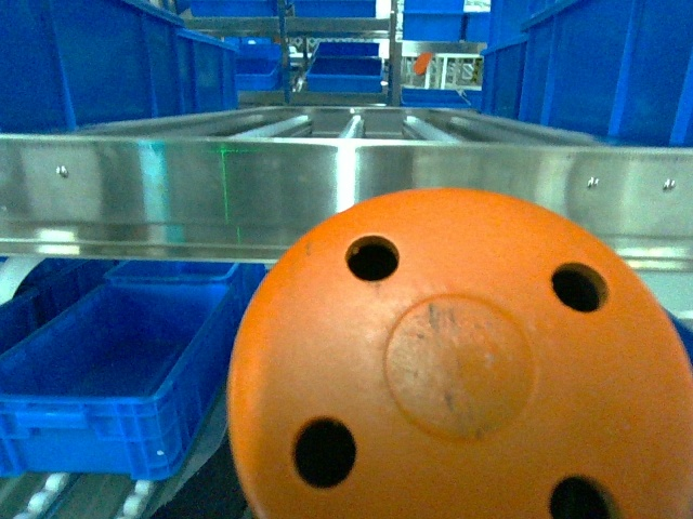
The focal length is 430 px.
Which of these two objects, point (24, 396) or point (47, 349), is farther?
point (47, 349)

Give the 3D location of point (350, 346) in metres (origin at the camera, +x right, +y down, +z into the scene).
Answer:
(-0.001, 0.012, 0.066)

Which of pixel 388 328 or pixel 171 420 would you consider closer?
pixel 388 328

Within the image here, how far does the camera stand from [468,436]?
2.38 inches

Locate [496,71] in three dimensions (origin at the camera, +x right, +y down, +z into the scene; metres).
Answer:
(0.329, -0.459, 1.005)

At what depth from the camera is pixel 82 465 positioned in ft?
2.242

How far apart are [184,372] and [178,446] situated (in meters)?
0.117

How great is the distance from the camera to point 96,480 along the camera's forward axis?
712 millimetres

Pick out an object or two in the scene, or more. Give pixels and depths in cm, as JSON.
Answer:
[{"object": "round orange cap", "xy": [460, 368], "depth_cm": 6.4}]

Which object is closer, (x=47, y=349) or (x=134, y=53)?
(x=134, y=53)

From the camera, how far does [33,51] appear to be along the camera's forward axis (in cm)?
42.5

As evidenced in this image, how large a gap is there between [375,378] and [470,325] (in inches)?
0.65

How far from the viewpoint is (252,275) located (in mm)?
1229

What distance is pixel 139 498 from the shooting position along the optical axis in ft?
2.186

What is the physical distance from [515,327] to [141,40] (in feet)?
2.406

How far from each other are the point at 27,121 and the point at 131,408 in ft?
1.299

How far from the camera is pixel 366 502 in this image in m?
0.059

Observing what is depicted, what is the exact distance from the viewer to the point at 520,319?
66mm
